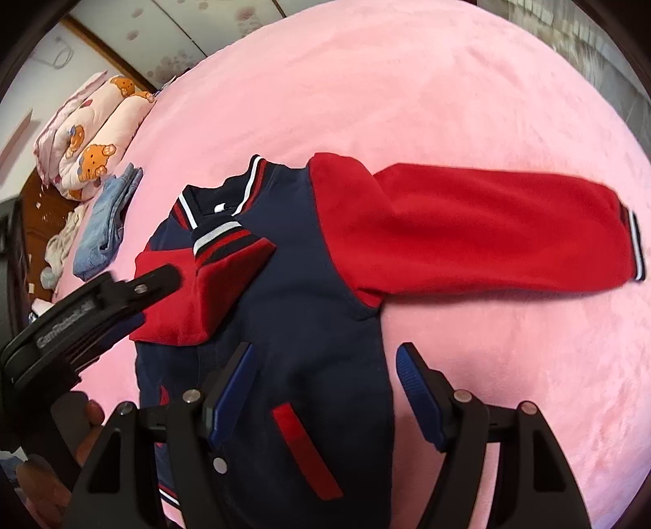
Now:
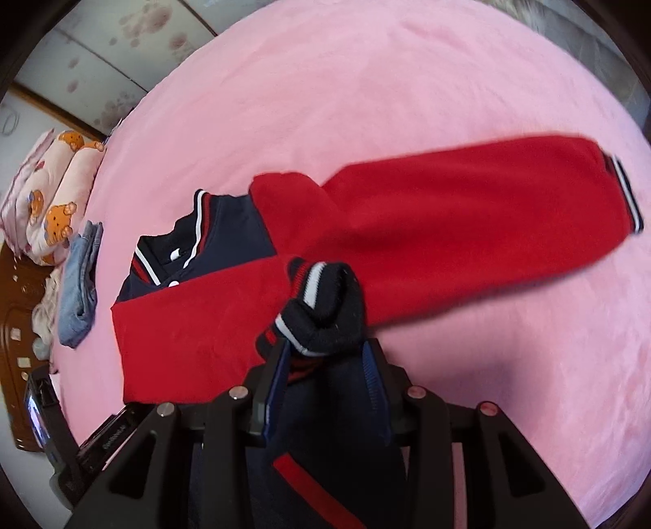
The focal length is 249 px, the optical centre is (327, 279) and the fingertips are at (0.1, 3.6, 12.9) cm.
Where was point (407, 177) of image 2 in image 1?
[447, 185]
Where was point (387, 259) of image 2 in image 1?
[417, 246]
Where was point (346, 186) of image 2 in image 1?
[394, 179]
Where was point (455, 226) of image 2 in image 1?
[478, 232]
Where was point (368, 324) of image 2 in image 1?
[388, 299]
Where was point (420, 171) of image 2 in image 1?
[458, 182]
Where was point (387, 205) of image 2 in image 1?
[426, 203]
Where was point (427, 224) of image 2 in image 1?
[455, 226]
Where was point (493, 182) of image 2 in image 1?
[517, 205]
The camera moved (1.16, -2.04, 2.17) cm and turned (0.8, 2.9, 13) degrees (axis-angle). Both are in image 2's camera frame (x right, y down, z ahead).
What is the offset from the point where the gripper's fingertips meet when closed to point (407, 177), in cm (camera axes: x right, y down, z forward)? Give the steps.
In image 1: (447, 185)
Lens distortion: too large to triangulate
Depth ≈ 13.9 cm
Right of the camera ≈ 5.0 cm
Down from the camera ≈ -6.3 cm
Offset = (right, down, depth) − fingertips = (5.0, -6.3, 13.9) − (0.1, 3.6, 12.9) = (4.9, -9.9, 1.0) cm
Between the fingers? no
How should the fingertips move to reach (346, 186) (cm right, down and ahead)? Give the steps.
In image 1: (394, 179)
Lens distortion: too large to triangulate
Depth ≈ 15.1 cm
Right of the camera ≈ 1.2 cm
Down from the camera ≈ -6.0 cm
Offset = (right, down, depth) − fingertips = (1.2, -6.0, 15.1) − (0.1, 3.6, 12.9) = (1.1, -9.6, 2.2) cm
Between the fingers? no
